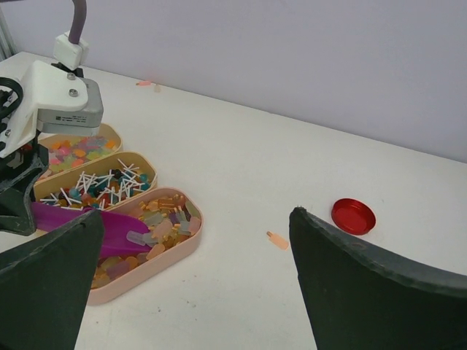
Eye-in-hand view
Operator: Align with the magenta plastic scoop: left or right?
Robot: Left
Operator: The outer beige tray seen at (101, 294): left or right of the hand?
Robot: Left
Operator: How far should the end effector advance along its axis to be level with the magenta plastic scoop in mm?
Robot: Around 91 millimeters
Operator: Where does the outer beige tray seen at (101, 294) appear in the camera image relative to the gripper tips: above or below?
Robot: Below
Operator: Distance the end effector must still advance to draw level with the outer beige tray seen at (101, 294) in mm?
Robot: Around 44 millimeters
